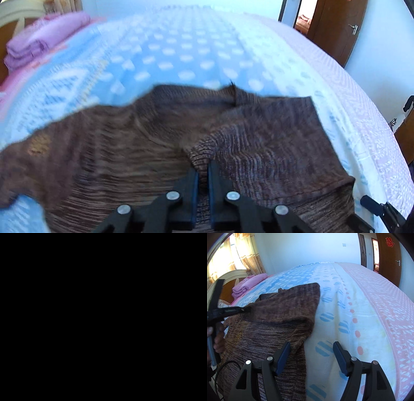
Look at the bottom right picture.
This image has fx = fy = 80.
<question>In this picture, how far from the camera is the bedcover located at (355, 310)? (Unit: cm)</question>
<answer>about 16.4 centimeters</answer>
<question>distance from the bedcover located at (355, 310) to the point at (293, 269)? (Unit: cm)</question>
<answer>about 101.6 centimeters</answer>
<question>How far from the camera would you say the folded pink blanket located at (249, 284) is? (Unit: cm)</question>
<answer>about 73.9 centimeters</answer>
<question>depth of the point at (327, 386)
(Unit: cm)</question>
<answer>about 7.8 centimeters</answer>
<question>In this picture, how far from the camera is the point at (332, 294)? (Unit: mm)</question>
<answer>about 228 millimeters</answer>
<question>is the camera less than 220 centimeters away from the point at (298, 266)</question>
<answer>yes</answer>
